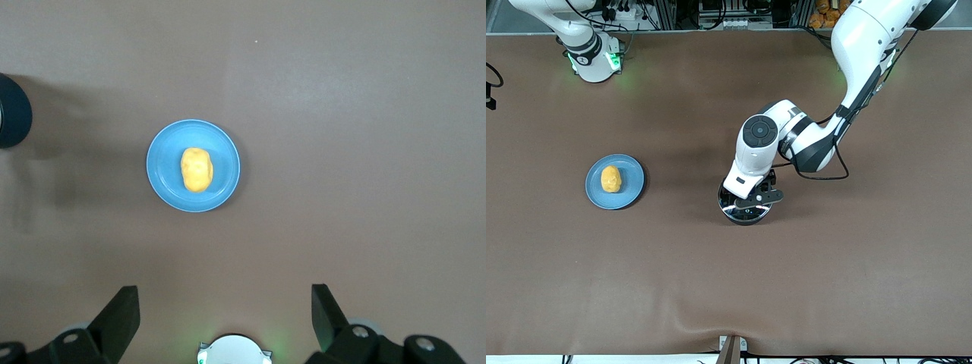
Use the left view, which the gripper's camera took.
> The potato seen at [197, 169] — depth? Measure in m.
0.586
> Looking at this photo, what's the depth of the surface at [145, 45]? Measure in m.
0.588
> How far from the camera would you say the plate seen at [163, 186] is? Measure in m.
0.644
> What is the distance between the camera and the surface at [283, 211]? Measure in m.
0.653
